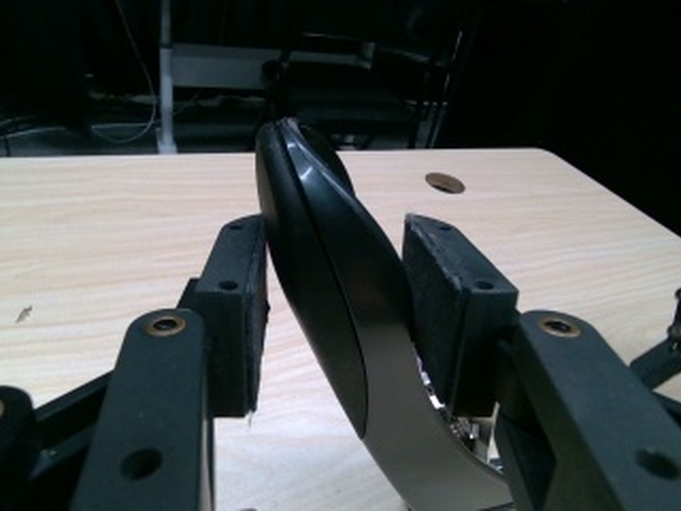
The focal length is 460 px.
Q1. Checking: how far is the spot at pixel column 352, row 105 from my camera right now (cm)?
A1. About 126.3 cm.

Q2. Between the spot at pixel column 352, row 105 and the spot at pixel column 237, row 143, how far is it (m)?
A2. About 0.686 m.

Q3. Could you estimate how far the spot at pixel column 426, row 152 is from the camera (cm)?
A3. About 63.7 cm.

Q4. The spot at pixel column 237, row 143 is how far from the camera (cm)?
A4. About 179.0 cm.

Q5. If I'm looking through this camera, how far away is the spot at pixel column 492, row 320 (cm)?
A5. About 8.1 cm.

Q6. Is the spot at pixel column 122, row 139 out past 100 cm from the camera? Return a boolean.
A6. True

